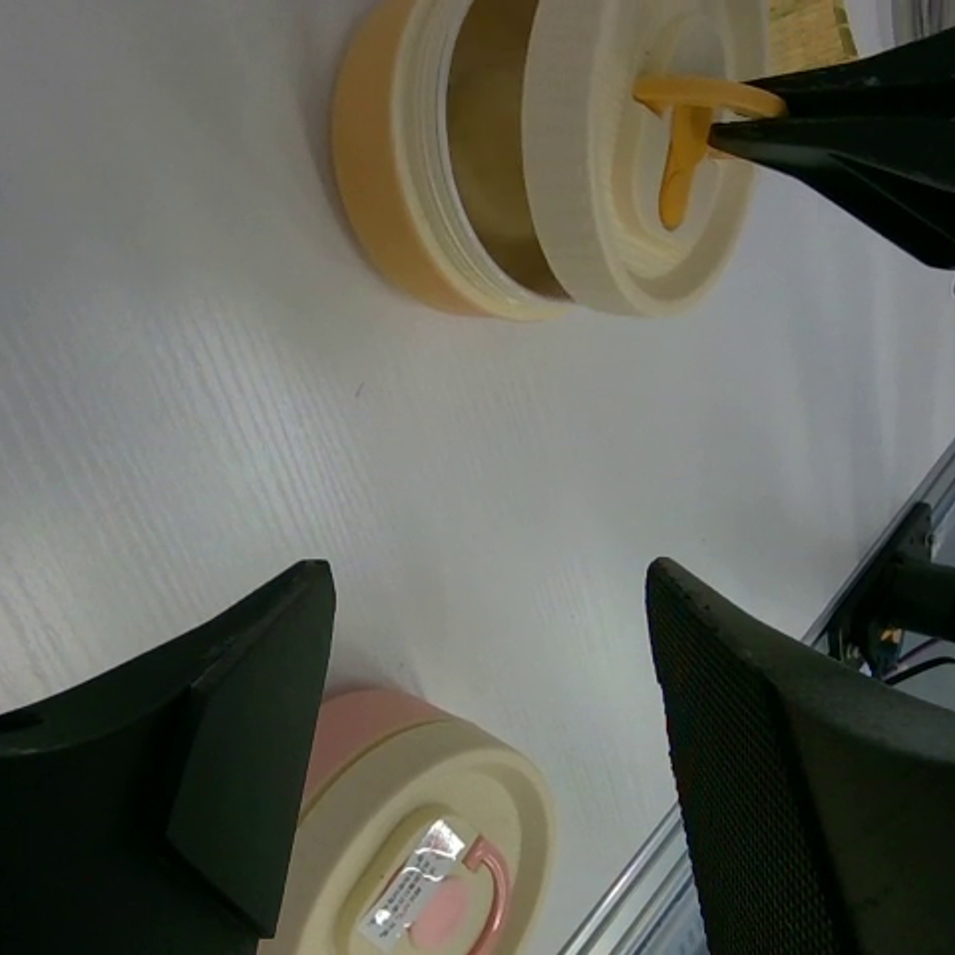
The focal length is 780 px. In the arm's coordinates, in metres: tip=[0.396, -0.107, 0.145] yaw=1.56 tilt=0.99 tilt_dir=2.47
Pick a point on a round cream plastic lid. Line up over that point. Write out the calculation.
Round cream plastic lid: pixel (593, 144)
Spot straight below the gripper: (207, 496)
Error right in the image ≈ 0.063 m
Error up in the image ≈ 0.096 m
Image right, in the arm's axes = (cos(yaw), sin(yaw)) = (cos(1.56), sin(1.56)) = (0.011, 1.000)
Image up, in the arm's axes = (-sin(yaw), cos(yaw)) = (-1.000, 0.011)
Move = error right * image right + error up * image up = 0.063 * (0.011, 1.000) + 0.096 * (-1.000, 0.011) = (-0.095, 0.064) m
New position = tip + move = (0.396, -0.107) + (-0.095, 0.064) = (0.301, -0.043) m
Distance to move = sqrt((-0.095)^2 + 0.064^2) = 0.115 m
Lined up to begin with (within 0.02 m)? 0.115 >= 0.02, so no
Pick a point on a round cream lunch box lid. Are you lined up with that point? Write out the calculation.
Round cream lunch box lid: pixel (442, 770)
Spot straight below the gripper: (207, 496)
Error right in the image ≈ 0.047 m
Error up in the image ≈ -0.087 m
Image right, in the arm's axes = (cos(yaw), sin(yaw)) = (cos(1.56), sin(1.56)) = (0.011, 1.000)
Image up, in the arm's axes = (-sin(yaw), cos(yaw)) = (-1.000, 0.011)
Move = error right * image right + error up * image up = 0.047 * (0.011, 1.000) + (-0.087) * (-1.000, 0.011) = (0.088, 0.046) m
New position = tip + move = (0.396, -0.107) + (0.088, 0.046) = (0.484, -0.061) m
Distance to move = sqrt(0.088^2 + 0.046^2) = 0.099 m
Lined up (within 0.02 m)? 0.099 >= 0.02, so no
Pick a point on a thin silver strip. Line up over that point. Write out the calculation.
Thin silver strip: pixel (655, 880)
Spot straight below the gripper: (207, 496)
Error right in the image ≈ 0.282 m
Error up in the image ≈ -0.284 m
Image right, in the arm's axes = (cos(yaw), sin(yaw)) = (cos(1.56), sin(1.56)) = (0.011, 1.000)
Image up, in the arm's axes = (-sin(yaw), cos(yaw)) = (-1.000, 0.011)
Move = error right * image right + error up * image up = 0.282 * (0.011, 1.000) + (-0.284) * (-1.000, 0.011) = (0.287, 0.279) m
New position = tip + move = (0.396, -0.107) + (0.287, 0.279) = (0.683, 0.172) m
Distance to move = sqrt(0.287^2 + 0.279^2) = 0.400 m
Lined up to begin with (within 0.02 m)? 0.400 >= 0.02, so no
